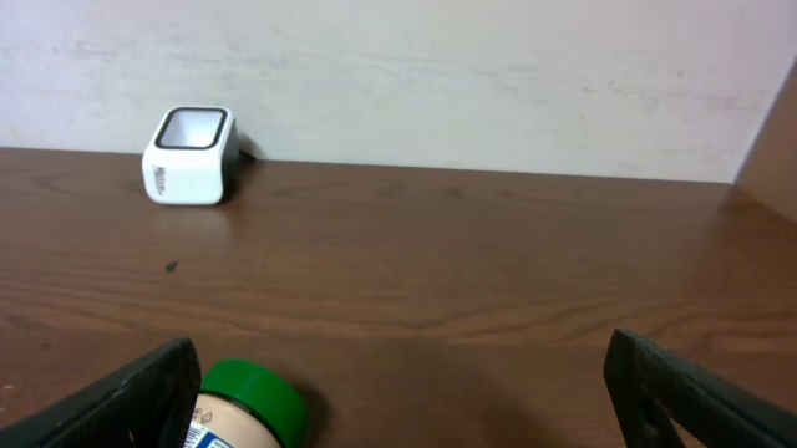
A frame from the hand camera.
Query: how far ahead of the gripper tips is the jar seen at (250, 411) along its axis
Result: about 6.7 cm
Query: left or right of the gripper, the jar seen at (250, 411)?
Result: left
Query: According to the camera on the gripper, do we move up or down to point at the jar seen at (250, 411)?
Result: down
